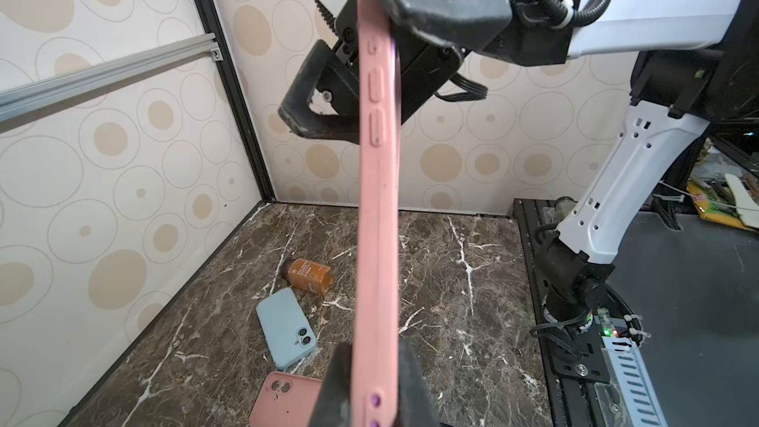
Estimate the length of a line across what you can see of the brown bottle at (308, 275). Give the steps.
Actual size ≈ 10.1 cm
Edges: (284, 268), (331, 283)
Size in pixels = √((331 − 284)² + (283 − 268)²) = 49 px
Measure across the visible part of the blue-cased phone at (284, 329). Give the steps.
Actual size ≈ 7.7 cm
Edges: (265, 338), (306, 319)
Size in pixels = √((306 − 265)² + (338 − 319)²) = 45 px
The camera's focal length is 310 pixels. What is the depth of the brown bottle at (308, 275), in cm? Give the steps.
Distance = focal length × actual size / size in pixels = 310 × 10.1 / 49 = 63.9 cm
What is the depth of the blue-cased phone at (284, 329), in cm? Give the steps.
Distance = focal length × actual size / size in pixels = 310 × 7.7 / 45 = 53.0 cm
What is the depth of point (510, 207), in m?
0.797
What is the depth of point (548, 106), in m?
0.656
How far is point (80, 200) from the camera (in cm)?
53.4
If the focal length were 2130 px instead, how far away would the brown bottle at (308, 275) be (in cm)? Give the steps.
Distance = focal length × actual size / size in pixels = 2130 × 10.1 / 49 = 439.0 cm
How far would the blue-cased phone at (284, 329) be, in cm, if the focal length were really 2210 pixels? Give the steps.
Distance = focal length × actual size / size in pixels = 2210 × 7.7 / 45 = 378.2 cm
